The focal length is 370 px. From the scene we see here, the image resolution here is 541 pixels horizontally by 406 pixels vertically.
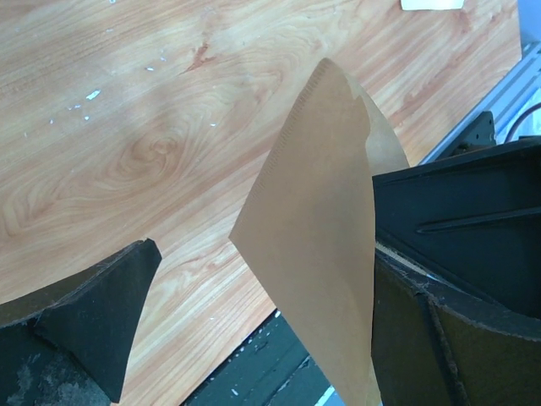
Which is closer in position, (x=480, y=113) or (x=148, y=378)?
(x=148, y=378)

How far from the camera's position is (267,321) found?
0.31m

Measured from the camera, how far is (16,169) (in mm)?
183

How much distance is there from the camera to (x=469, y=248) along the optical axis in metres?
0.13

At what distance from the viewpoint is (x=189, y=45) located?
23.3 centimetres

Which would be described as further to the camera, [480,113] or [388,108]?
[480,113]

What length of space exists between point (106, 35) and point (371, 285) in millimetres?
192

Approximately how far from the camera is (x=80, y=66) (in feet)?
0.64

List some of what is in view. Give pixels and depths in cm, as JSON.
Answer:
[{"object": "tan paper coffee filter", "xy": [313, 220], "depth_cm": 14.5}]

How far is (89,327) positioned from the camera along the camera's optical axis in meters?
0.09

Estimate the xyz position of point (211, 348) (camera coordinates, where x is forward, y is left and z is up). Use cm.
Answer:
(27.5, 4.5, -11.1)

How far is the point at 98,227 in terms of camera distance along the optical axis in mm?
213

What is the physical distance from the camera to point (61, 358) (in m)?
0.08

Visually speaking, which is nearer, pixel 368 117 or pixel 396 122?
pixel 368 117

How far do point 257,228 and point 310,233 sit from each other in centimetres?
2.7

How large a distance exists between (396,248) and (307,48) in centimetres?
21.0

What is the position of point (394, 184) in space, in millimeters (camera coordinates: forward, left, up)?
(146, -49, 7)

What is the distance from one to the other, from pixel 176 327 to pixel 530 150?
0.23 m
